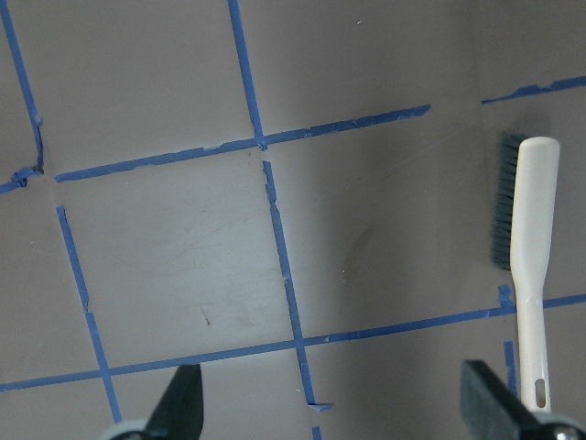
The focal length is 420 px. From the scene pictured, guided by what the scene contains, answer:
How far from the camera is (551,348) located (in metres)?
0.496

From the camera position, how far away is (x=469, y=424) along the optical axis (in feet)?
0.459

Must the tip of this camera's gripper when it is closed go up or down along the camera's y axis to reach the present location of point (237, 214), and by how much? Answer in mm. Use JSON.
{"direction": "up", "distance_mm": 66}

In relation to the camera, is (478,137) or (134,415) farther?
(134,415)

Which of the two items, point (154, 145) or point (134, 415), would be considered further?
point (134, 415)

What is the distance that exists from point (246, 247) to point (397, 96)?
23.2 cm

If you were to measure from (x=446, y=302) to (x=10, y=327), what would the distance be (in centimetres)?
51.9

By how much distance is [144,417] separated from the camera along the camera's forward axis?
1.730 feet

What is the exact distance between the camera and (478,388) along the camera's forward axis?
131 millimetres

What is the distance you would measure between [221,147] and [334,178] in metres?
0.129

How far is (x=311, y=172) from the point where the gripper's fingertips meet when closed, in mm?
326

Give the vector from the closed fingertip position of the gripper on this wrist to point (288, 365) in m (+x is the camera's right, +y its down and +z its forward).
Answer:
(-0.020, 0.114, 0.348)

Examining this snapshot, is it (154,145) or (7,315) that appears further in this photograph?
(7,315)

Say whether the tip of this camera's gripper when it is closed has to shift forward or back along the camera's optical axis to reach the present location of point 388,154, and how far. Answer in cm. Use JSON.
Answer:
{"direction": "forward", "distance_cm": 30.0}

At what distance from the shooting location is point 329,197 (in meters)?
0.471

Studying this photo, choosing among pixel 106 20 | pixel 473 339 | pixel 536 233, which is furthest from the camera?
pixel 473 339

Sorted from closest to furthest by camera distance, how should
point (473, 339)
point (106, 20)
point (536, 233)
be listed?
point (536, 233), point (106, 20), point (473, 339)

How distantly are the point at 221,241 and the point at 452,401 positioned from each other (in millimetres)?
336

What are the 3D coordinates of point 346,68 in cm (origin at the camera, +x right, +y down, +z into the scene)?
(5.4, -16.1, 44.6)

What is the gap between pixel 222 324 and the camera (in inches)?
19.75

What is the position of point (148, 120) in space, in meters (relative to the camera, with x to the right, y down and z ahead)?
(-0.159, -0.110, 0.461)

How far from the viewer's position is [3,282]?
50.0 centimetres

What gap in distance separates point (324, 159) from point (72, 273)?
0.320 metres

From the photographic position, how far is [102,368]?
517 mm

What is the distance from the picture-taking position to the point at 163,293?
497 millimetres

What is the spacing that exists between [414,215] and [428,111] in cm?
11.3

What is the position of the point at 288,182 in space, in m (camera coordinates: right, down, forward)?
(-0.007, -0.043, 0.469)
